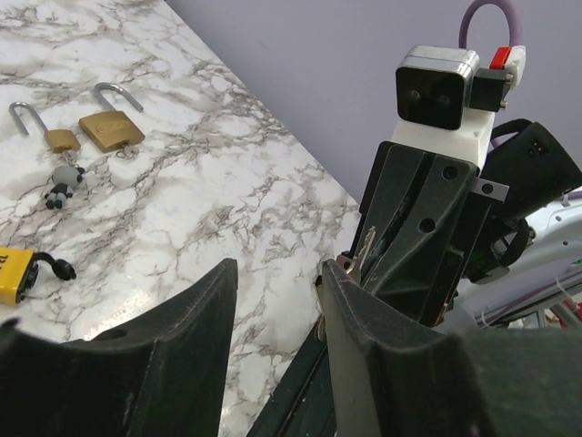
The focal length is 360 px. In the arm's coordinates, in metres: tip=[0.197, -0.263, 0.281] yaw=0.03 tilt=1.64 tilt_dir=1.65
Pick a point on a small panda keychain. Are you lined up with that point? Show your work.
Small panda keychain: pixel (62, 182)
Going straight down, the gripper lands at: (112, 421)
Error right in the image ~ -0.133 m
Error up in the image ~ 0.209 m
Image right, in the arm's axes = (cos(yaw), sin(yaw)) = (cos(0.03), sin(0.03)) = (1.000, 0.030)
Image up, in the arm's axes = (-sin(yaw), cos(yaw)) = (-0.030, 1.000)
Move = error right * image right + error up * image up = -0.133 * (1.000, 0.030) + 0.209 * (-0.030, 1.000) = (-0.139, 0.205) m
Goal = tip + move = (0.197, -0.263) + (-0.139, 0.205) = (0.058, -0.058) m
Distance to move = sqrt((-0.139)**2 + 0.205**2) = 0.248 m
Lined up (within 0.02 m)? 0.248 >= 0.02, so no
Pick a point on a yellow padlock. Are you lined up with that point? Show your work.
Yellow padlock: pixel (14, 273)
Going straight down, the gripper lands at: (112, 421)
Error right in the image ~ -0.120 m
Error up in the image ~ 0.087 m
Image right, in the arm's axes = (cos(yaw), sin(yaw)) = (cos(0.03), sin(0.03)) = (1.000, 0.030)
Image up, in the arm's axes = (-sin(yaw), cos(yaw)) = (-0.030, 1.000)
Move = error right * image right + error up * image up = -0.120 * (1.000, 0.030) + 0.087 * (-0.030, 1.000) = (-0.123, 0.083) m
Goal = tip + move = (0.197, -0.263) + (-0.123, 0.083) = (0.074, -0.180) m
Distance to move = sqrt((-0.123)**2 + 0.083**2) = 0.148 m
Lined up (within 0.02 m)? 0.148 >= 0.02, so no
